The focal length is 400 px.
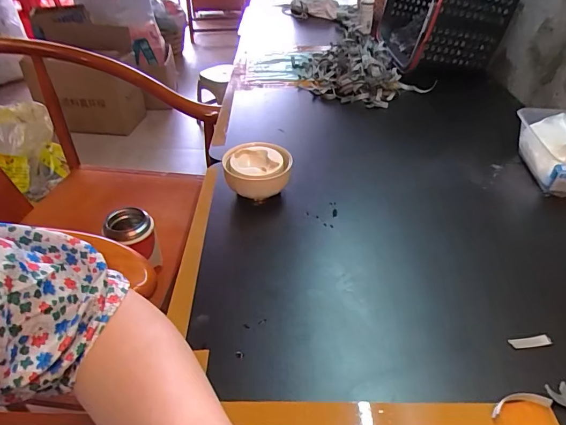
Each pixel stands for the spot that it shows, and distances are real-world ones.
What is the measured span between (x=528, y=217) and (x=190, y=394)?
18.74 inches

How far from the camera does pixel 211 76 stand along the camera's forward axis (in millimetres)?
2265

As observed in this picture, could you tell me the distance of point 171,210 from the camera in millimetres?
1132

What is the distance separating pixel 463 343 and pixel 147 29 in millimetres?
2432

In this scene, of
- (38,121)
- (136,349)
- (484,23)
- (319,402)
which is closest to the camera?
(136,349)

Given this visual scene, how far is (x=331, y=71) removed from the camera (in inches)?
35.94

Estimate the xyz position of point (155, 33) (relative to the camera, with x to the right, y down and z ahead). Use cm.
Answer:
(-73.1, -102.3, 229.2)

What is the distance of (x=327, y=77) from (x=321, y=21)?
28.41 inches

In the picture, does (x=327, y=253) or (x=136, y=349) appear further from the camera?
(x=327, y=253)

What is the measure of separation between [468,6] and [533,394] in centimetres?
80.9

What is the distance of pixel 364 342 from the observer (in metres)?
0.373

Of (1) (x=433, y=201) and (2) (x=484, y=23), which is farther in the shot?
(2) (x=484, y=23)

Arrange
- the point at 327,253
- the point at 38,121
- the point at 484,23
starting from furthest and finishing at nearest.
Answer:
the point at 38,121 > the point at 484,23 > the point at 327,253

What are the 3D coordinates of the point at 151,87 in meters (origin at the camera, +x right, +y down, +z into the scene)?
(-0.318, -0.302, 0.971)

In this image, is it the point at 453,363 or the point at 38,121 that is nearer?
the point at 453,363

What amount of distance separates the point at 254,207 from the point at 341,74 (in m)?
0.476

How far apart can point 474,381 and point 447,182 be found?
1.059ft

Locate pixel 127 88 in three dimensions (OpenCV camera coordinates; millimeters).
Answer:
(-752, -599, 1942)

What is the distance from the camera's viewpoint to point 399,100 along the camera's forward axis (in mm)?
848

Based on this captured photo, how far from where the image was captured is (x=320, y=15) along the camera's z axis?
155.2cm

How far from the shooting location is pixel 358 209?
1.760 ft

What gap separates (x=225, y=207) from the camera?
526 mm

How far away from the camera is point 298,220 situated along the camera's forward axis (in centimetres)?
51.1
